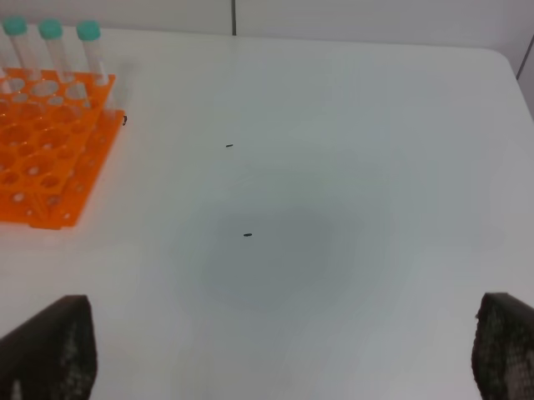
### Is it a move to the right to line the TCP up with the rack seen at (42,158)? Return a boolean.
false

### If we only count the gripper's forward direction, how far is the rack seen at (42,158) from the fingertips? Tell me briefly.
The approach depth from the fingertips to the rack seen at (42,158) is about 13.3 inches.

